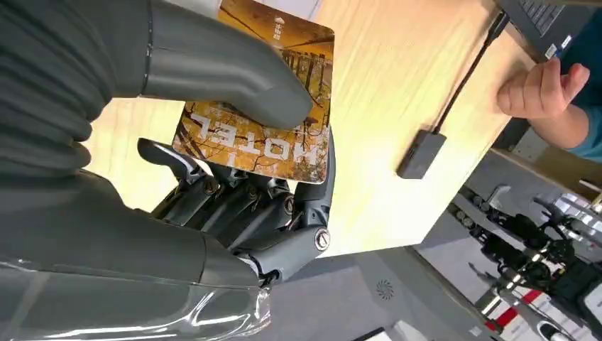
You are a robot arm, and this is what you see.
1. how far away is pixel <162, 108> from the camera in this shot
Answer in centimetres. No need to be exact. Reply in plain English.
The estimated depth of pixel <162, 108> from the camera is 20 centimetres.
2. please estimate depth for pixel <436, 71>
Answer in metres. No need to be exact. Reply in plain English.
The camera is separated from pixel <436, 71> by 0.34 metres.
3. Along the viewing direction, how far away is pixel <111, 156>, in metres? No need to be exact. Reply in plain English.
Pixel <111, 156> appears at a camera distance of 0.20 metres.
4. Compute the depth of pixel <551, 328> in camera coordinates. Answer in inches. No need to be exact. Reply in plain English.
From the lens, pixel <551, 328> is about 63 inches away.
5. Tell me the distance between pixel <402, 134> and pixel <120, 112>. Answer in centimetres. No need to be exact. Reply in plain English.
Pixel <120, 112> lies at a distance from pixel <402, 134> of about 31 centimetres.
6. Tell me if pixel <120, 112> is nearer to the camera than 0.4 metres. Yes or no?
Yes
